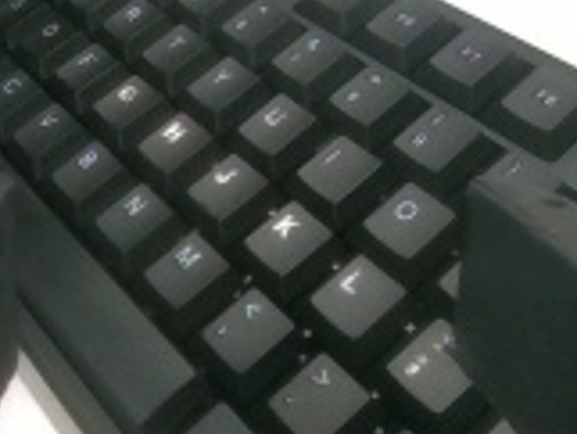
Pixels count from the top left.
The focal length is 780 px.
Point (234,177): less than 30 centimetres from camera?
Answer:
yep
What's the distance to point (44,414) from the camera position in cm?
Answer:
around 16.5 centimetres
If you stretched a string from point (489,62) straight to point (263,242), how long would it be in cm?
Answer:
around 6.5 centimetres
Is the gap between the camera and point (270,378) smaller than 6 centimetres?
Answer:
nope
